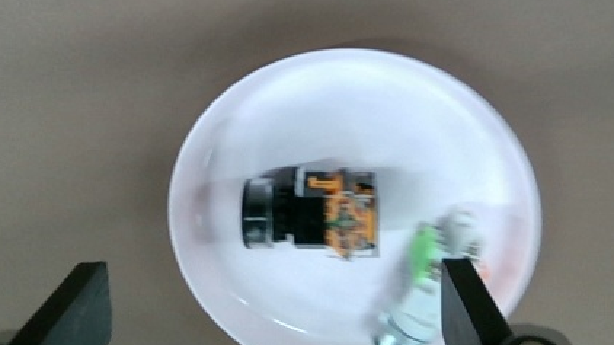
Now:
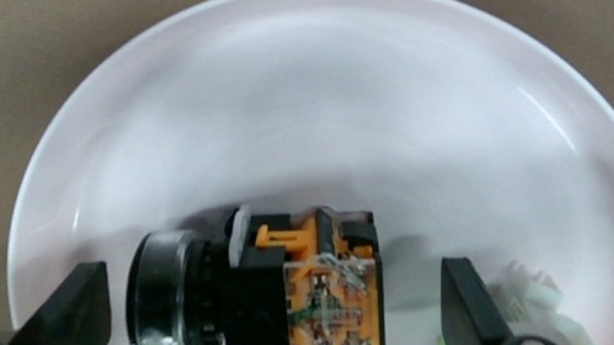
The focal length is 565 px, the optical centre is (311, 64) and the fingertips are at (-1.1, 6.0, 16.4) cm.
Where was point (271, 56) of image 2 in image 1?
[319, 84]
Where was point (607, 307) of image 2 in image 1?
[501, 228]
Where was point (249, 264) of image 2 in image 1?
[306, 195]
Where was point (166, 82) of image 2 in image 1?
[259, 97]
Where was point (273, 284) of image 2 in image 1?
[317, 206]
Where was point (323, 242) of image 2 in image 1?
[346, 185]
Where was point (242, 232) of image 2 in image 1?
[301, 179]
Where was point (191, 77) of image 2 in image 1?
[273, 94]
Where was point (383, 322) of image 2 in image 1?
[378, 229]
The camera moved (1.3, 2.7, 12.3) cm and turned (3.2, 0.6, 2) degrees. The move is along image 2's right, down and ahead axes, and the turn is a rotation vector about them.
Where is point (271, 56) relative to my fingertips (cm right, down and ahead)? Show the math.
Match in image 1: (319, 84)
Lens distortion: small
Corrected for the turn = (319, 84) rotated by (-3.2, -0.6, -2) degrees = (314, 115)
Parallax in y = 115 − 56 = 59 px
Pixels from centre = 115 − 64 = 51 px
Depth = (focal length × move down − pixels from centre × move ahead) / parallax = (565 × 2.7 − 51 × 12.3) / 59 = (1525.5 − 627.3) / 59 = 898.2 / 59 = 15.2 cm
Right of the camera = (x − centre x) × depth / focal length = (271 − 311) × 15.2 / 565 = -1.1 cm
Down from the camera = (y − centre y) × depth / focal length = (56 − 64) × 15.2 / 565 = -0.2 cm
Offset = (right, down, depth) − fingertips = (-1.1, -0.2, 15.2) − (-1.1, 6.0, 16.4) = (0.0, -6.2, -1.2) cm
Would the fingertips close on that exact spot? no
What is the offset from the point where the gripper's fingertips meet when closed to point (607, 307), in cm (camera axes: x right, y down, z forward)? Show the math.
Match in image 1: (501, 228)
Lens distortion: small
Corrected for the turn = (501, 228) rotated by (-3.2, -0.6, -2) degrees = (504, 255)
Parallax in x = 504 − 607 = -103 px
Pixels from centre = 504 − 311 = 193 px
Depth = (focal length × move right − pixels from centre × move ahead) / parallax = (565 × 1.3 − 193 × 12.3) / (-103) = (734.5 − 2373.9) / (-103) = -1639.4 / (-103) = 15.9 cm
Right of the camera = (x − centre x) × depth / focal length = (607 − 311) × 15.9 / 565 = 8.3 cm
Down from the camera = (y − centre y) × depth / focal length = (307 − 64) × 15.9 / 565 = 6.8 cm
Offset = (right, down, depth) − fingertips = (8.3, 6.8, 15.9) − (-1.1, 6.0, 16.4) = (9.4, 0.8, -0.5) cm
Would the fingertips close on that exact spot? no
